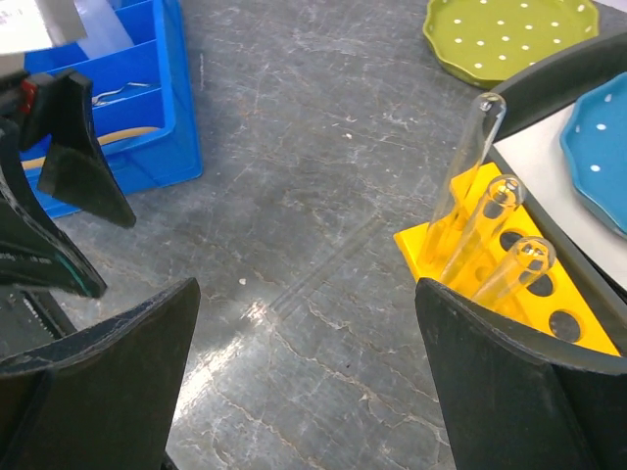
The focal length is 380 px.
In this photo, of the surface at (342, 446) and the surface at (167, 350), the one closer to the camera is the surface at (167, 350).
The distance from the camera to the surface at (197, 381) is 35 centimeters.
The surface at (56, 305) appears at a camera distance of 40 centimeters.
